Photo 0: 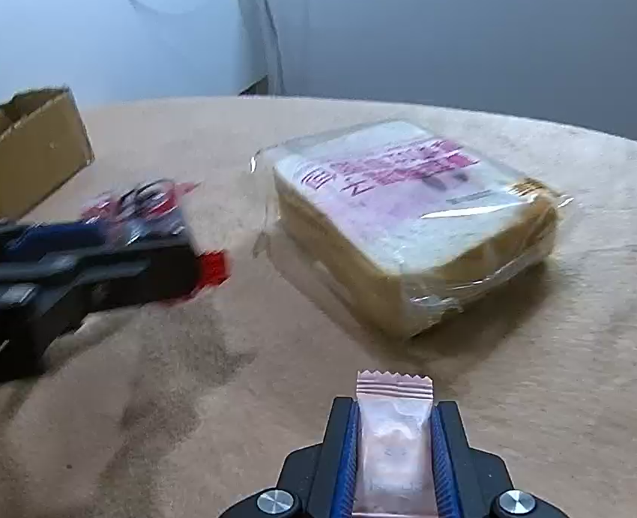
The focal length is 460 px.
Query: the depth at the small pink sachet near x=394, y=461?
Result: 10.6 cm
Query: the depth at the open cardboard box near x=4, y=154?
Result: 27.1 cm
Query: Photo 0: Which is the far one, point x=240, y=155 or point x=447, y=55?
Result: point x=447, y=55
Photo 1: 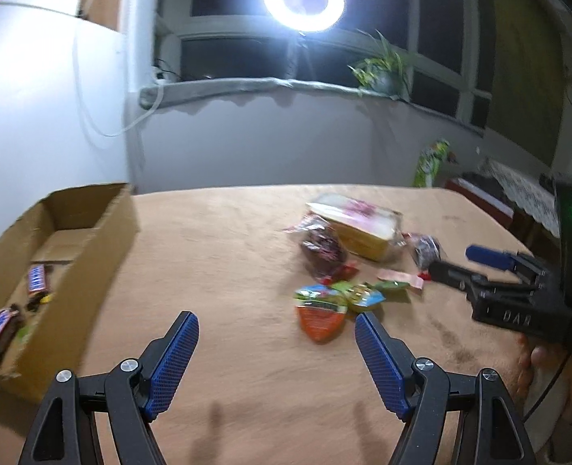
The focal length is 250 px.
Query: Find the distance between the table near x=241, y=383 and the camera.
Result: 14.0 cm
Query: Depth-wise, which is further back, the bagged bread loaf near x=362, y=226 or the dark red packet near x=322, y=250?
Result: the bagged bread loaf
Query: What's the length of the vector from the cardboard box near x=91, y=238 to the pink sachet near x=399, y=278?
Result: 28.9 cm
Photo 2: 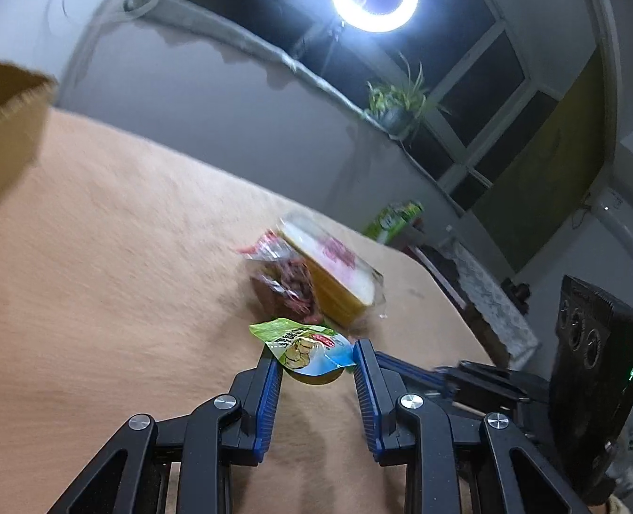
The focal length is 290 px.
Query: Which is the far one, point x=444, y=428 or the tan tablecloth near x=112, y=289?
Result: the tan tablecloth near x=112, y=289
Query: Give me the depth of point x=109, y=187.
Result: 17.8 cm
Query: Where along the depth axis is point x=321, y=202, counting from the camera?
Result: 94.2 cm
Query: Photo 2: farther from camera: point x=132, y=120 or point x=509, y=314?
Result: point x=509, y=314
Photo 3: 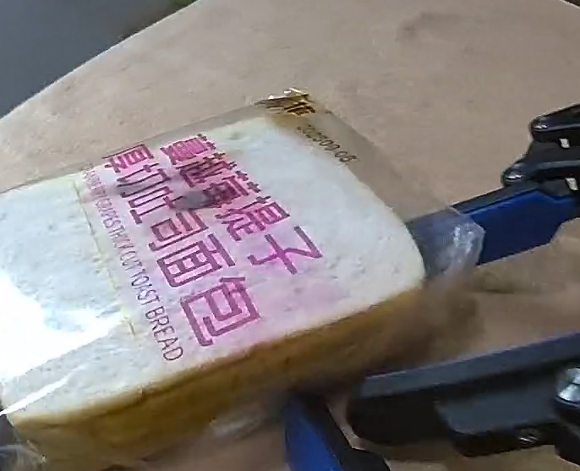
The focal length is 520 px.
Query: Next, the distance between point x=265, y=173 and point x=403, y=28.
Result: 19.0 cm
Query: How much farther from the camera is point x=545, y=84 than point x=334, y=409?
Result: 12.9 cm
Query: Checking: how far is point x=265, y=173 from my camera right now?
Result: 13.0 cm
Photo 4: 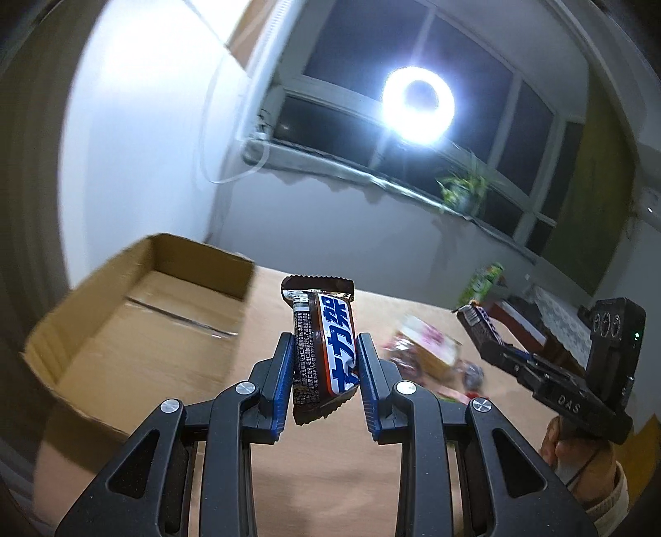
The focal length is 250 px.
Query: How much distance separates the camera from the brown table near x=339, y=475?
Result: 16.9 cm
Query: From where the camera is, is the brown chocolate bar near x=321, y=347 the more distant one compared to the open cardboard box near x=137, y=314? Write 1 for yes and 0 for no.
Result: 0
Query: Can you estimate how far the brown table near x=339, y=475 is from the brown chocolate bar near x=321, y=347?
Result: 15.6 cm
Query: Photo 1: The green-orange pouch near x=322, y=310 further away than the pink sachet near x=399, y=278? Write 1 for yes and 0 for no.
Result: 0
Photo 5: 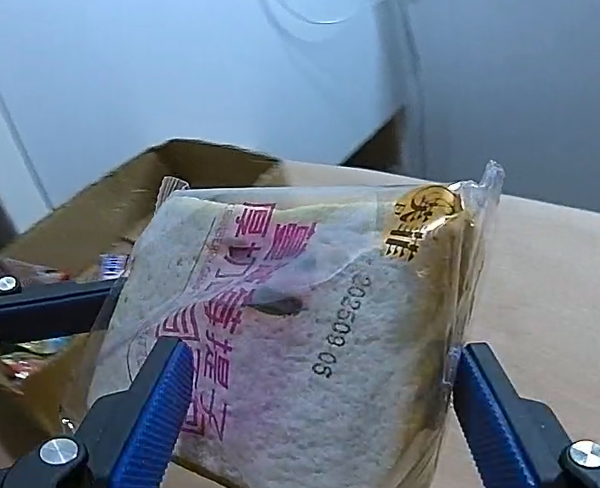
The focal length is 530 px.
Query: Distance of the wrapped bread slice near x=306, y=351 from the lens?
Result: 11.0 cm
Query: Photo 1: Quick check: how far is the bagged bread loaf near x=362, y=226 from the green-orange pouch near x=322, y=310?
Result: 12.2 cm
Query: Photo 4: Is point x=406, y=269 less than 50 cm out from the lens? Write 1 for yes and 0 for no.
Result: 0
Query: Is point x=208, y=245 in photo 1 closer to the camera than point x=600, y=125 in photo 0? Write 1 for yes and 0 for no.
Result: 1
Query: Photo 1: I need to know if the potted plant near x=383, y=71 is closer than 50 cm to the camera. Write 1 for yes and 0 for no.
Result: 0
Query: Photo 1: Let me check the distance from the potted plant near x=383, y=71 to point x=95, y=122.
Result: 88.2 cm
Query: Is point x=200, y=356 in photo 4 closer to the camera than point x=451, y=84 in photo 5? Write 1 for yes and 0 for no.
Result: 1
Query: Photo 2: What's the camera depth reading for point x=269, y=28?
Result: 94.4 cm
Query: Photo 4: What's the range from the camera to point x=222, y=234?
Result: 80.9 cm
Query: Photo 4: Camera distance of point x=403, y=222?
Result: 87.1 cm
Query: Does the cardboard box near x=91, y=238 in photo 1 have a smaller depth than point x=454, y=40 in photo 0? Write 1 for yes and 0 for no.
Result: 1
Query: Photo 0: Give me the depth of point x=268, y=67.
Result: 81.2 cm
